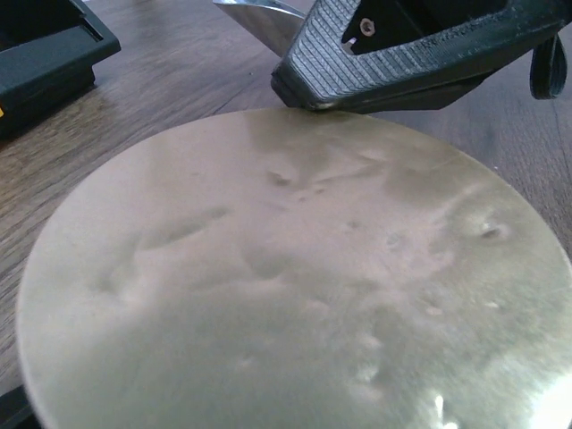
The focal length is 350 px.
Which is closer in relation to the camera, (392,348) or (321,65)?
(392,348)

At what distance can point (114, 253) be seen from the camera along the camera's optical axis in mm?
60

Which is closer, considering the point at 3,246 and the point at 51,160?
the point at 3,246

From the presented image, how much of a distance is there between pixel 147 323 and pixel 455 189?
0.062 meters

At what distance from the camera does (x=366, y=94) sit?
0.313ft

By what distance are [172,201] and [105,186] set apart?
0.015 m

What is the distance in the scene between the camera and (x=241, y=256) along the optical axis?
0.059m

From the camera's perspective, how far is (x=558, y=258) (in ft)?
0.197

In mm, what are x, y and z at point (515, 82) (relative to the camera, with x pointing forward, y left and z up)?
(246, -160, 96)

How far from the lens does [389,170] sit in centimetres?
7.4

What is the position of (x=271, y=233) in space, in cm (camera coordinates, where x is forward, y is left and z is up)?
(6.3, 0.3, -0.3)

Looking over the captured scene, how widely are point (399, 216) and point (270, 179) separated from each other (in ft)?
0.087

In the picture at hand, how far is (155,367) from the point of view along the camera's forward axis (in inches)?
1.87

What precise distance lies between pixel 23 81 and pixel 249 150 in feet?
0.644

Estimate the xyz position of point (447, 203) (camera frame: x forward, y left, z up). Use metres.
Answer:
(0.068, -0.031, 0.003)

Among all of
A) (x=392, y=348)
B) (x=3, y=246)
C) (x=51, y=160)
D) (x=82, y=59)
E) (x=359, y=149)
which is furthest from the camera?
(x=82, y=59)

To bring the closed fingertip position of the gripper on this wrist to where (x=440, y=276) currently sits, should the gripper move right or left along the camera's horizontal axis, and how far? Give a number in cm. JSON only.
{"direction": "right", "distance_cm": 2.4}

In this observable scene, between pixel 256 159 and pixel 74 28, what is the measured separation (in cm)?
25.8

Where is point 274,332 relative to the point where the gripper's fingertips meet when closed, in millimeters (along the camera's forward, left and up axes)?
(-44, 3, 18)

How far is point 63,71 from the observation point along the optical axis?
225 mm

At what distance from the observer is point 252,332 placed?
0.051 meters

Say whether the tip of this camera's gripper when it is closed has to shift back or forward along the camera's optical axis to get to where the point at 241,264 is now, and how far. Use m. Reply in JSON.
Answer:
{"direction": "back", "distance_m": 0.037}

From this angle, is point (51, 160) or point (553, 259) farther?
point (51, 160)

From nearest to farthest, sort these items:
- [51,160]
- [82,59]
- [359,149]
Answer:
[359,149] → [51,160] → [82,59]

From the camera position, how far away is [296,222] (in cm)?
6.4

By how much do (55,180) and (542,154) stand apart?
0.236m

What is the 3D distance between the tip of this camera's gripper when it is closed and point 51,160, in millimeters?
150
